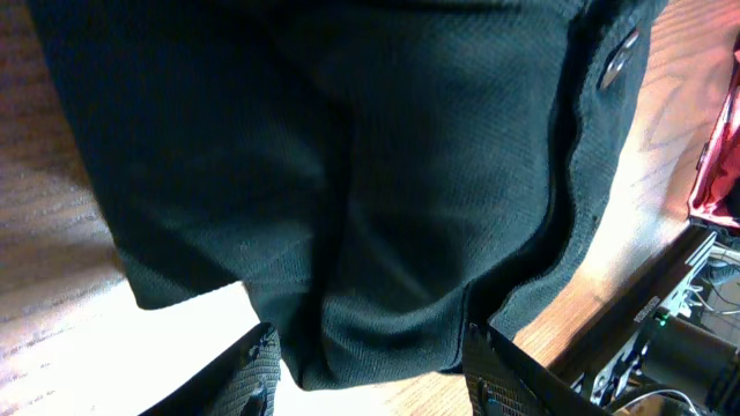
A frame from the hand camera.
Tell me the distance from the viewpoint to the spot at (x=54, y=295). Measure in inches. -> 4 in
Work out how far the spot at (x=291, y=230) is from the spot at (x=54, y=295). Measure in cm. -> 6 cm
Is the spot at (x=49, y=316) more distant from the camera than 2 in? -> yes
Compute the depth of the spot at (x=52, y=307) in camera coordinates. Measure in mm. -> 90 mm
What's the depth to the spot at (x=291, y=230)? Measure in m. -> 0.09 m
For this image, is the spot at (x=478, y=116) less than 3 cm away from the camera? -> no
